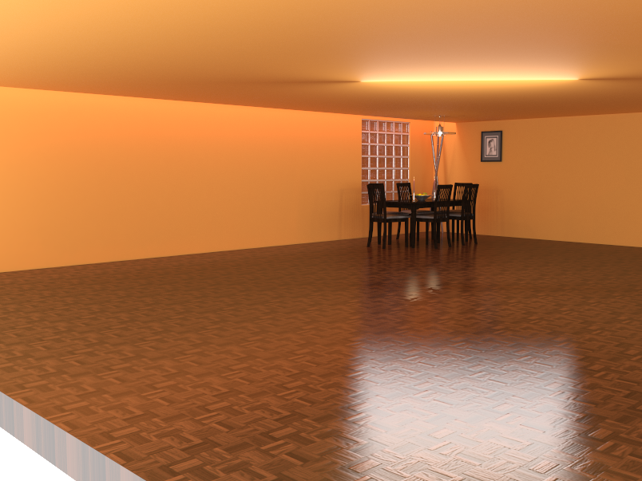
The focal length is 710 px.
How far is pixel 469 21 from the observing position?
3.45 m

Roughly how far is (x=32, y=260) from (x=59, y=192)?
28.5 inches

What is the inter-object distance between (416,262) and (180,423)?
4.98 m

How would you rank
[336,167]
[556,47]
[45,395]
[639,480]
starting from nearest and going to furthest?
[639,480] → [45,395] → [556,47] → [336,167]

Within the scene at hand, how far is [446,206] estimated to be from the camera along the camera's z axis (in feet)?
29.5

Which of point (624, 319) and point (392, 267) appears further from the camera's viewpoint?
point (392, 267)

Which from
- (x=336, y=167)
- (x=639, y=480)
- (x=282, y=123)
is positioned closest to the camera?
(x=639, y=480)

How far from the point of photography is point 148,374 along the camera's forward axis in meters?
3.44

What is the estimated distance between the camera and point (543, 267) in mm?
7097

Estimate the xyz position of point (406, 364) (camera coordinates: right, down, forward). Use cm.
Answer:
(43, 63, 357)

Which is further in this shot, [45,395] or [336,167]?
[336,167]

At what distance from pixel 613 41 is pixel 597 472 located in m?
2.65

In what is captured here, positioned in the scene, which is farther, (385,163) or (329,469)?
(385,163)

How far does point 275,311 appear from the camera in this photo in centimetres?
494

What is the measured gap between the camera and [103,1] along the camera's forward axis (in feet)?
10.2

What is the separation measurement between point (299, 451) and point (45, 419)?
1.07m

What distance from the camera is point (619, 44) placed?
4.06 meters

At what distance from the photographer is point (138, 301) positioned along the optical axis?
532cm

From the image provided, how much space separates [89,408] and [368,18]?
2.18m

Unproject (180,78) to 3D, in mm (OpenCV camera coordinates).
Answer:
(-1127, -1306, 5714)

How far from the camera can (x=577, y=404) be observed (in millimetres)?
2952

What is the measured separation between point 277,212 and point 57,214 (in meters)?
2.86

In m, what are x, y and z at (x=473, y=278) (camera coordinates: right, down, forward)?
(1.38, 0.35, 6.38)
